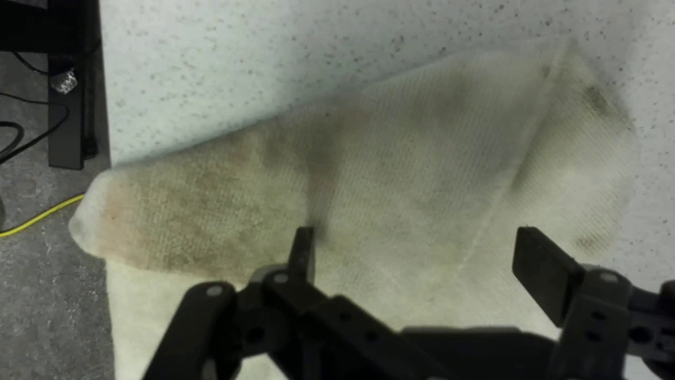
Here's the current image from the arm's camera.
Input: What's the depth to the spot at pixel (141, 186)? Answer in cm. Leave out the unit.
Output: 15.8
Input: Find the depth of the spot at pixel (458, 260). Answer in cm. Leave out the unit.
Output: 18.5
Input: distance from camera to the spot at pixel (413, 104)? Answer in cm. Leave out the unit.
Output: 16.1
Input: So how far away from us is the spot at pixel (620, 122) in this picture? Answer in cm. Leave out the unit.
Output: 17.8
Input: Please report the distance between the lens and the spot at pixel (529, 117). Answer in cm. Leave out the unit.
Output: 16.9
